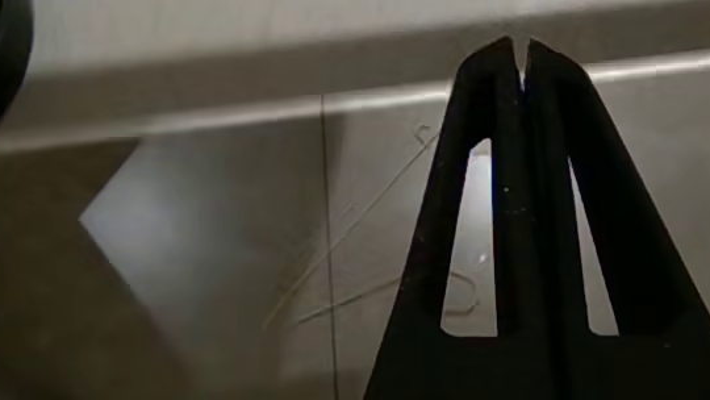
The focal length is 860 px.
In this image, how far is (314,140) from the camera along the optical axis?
3.992ft

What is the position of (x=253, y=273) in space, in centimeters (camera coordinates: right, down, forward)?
(-12.9, 9.3, 116.8)

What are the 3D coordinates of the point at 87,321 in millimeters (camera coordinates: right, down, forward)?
(-342, 155, 1183)

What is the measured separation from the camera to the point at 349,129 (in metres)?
1.21

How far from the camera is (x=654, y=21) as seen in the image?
27.2 cm

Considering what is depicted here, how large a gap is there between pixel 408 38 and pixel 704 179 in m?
0.92

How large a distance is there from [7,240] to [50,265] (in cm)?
7.6

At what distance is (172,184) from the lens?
122.8 centimetres

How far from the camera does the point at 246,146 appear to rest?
1.23m

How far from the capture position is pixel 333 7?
27.8 cm

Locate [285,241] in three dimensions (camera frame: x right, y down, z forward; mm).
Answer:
(-87, 53, 1176)

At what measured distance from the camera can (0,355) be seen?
1184 millimetres

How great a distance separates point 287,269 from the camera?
1163mm

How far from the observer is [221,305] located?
1160 mm
